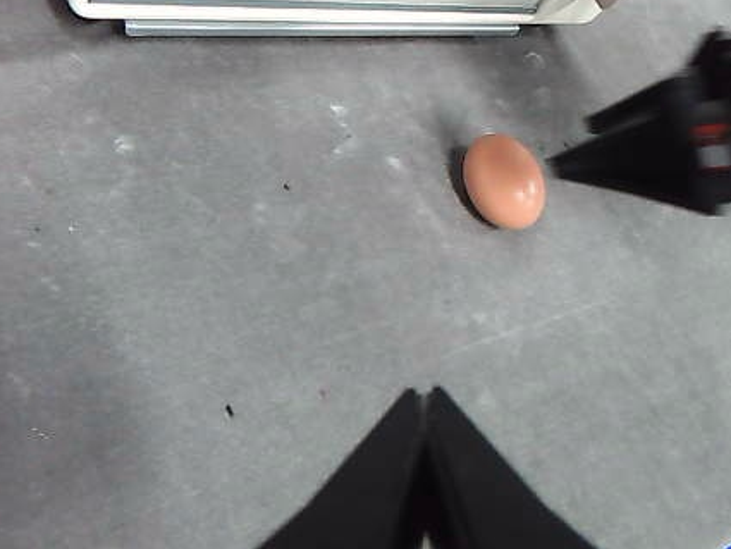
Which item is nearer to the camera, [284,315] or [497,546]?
[497,546]

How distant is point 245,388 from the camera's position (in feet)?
1.139

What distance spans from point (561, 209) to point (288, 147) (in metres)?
0.183

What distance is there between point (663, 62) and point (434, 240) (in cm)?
32.9

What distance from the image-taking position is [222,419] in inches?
13.27

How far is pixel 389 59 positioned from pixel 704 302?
0.262 m

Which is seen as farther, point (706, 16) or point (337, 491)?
point (706, 16)

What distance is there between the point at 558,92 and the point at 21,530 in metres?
0.426

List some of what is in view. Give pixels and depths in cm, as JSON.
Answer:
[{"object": "egg", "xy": [503, 179], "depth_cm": 44.3}]

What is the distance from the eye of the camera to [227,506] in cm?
32.2

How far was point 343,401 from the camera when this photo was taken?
36.4 cm

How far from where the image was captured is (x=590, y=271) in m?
0.474

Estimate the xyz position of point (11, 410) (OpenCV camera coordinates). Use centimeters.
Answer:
(-13.0, 5.0, 30.6)

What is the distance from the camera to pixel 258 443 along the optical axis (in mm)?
339

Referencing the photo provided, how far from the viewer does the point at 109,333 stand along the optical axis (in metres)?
0.334

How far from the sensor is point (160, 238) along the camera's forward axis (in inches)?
14.29

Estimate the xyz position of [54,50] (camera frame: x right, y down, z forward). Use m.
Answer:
(-0.150, -0.108, 0.385)

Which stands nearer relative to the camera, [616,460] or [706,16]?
[616,460]
